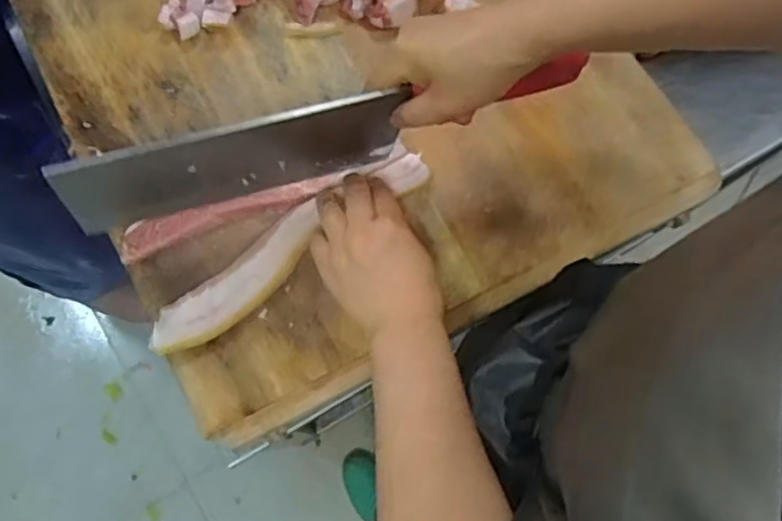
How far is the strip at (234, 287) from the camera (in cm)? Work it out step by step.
Edge pixels: (149, 347), (319, 216)
Physical span ~ 16.3 cm
Span in pixels = sqrt((319 - 149)**2 + (347 - 216)**2) = 215 px
Focal length ~ 650 px
Distance from the camera = focal length * physical span / span in pixels = 650 * 16.3 / 215 = 49.3 cm
